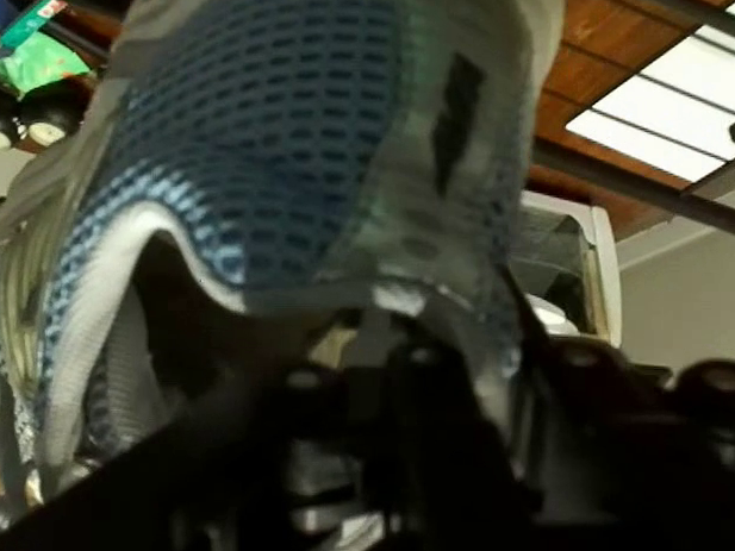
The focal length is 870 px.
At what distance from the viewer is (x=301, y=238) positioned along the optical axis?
12.7cm

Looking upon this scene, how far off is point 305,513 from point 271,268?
3.5cm

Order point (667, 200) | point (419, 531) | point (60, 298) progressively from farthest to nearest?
point (667, 200)
point (60, 298)
point (419, 531)

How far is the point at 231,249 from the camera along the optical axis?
129mm

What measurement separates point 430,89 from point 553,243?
0.94m

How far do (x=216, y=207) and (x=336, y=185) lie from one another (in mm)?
19

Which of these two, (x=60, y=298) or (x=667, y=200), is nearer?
(x=60, y=298)

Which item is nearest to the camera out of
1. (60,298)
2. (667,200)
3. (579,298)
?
(60,298)

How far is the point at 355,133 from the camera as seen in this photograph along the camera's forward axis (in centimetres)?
13.1

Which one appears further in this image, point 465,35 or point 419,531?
point 465,35

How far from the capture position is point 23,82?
0.86 metres

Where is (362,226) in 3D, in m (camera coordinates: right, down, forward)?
(-0.001, -0.007, 0.127)

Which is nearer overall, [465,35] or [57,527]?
[57,527]

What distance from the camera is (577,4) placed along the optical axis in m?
0.79

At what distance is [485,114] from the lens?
139 millimetres

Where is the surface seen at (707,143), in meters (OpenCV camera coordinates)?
(0.363, -0.144, 0.973)

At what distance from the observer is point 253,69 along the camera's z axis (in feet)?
0.46

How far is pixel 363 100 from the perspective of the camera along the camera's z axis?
13.3cm

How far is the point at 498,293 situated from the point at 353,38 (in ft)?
0.15

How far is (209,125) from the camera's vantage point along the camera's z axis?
0.459 ft

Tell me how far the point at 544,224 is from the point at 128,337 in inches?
36.14

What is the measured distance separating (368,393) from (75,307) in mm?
60

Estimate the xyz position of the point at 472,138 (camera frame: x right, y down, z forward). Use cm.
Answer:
(1.6, -2.1, 13.7)
